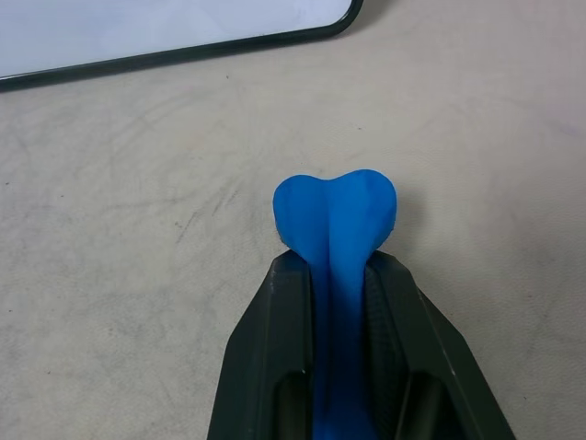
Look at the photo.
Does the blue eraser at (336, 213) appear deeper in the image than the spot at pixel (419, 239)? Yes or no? No
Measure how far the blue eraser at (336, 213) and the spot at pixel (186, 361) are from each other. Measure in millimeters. 61 mm
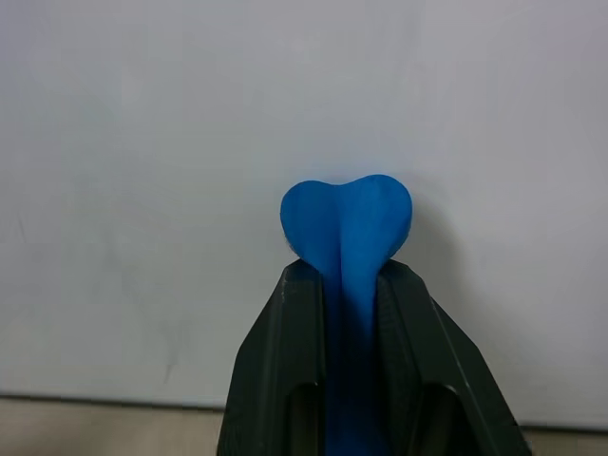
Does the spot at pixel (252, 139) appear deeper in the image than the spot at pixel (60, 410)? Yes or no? No
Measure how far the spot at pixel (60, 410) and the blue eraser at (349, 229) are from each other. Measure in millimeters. 167 mm
